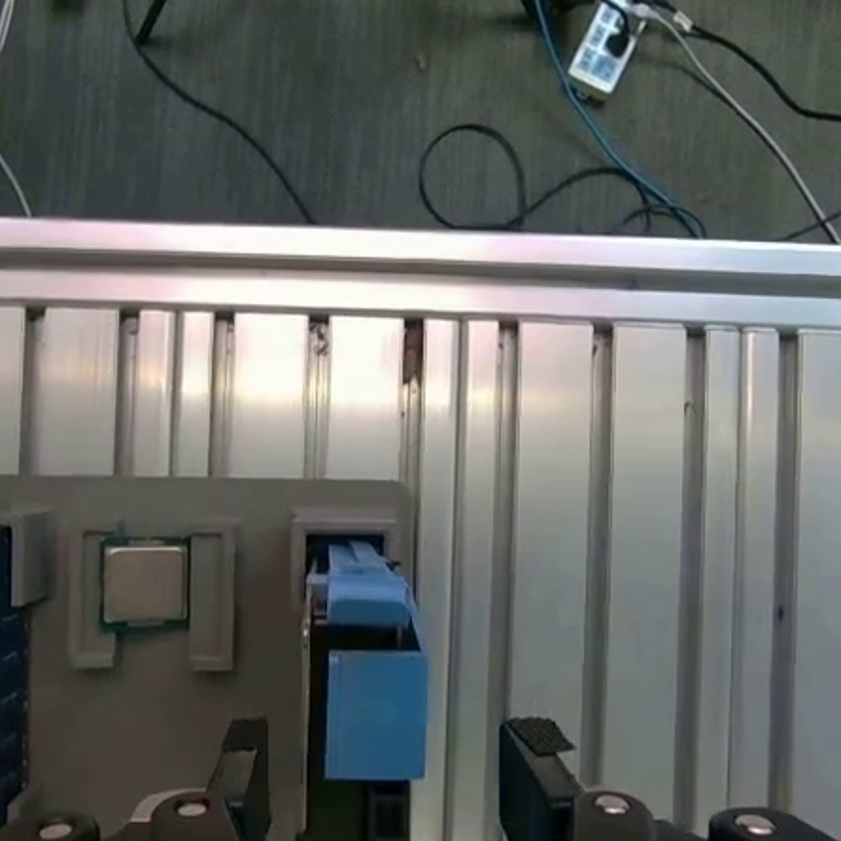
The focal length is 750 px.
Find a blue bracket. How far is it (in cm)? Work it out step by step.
Location: (375, 686)
Edges: (327, 662), (425, 658)
Apparent size = √((425 - 327)² + (662 - 658)²) = 98 px
True size ≈ 2.0 cm
Depth = focal length × true size / apparent size = 750 × 2.0 / 98 = 15.3 cm
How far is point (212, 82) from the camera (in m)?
1.172
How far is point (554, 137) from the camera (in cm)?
116.9
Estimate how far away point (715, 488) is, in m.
0.316
